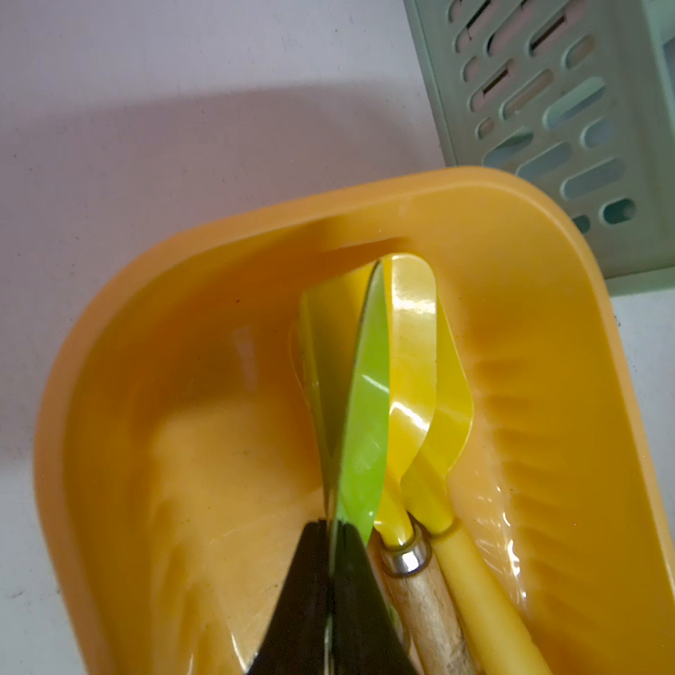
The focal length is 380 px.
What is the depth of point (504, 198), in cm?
11.5
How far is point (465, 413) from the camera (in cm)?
15.9
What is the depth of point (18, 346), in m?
0.129
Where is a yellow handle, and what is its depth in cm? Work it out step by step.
Location: (499, 638)
Endpoints: (463, 620), (507, 595)
Size in pixels = √((507 − 463)² + (620 − 595)²) = 51 px
Real size ≈ 2.0 cm
Distance = focal length × real size / size in pixels = 380 × 2.0 / 51 = 14.9 cm
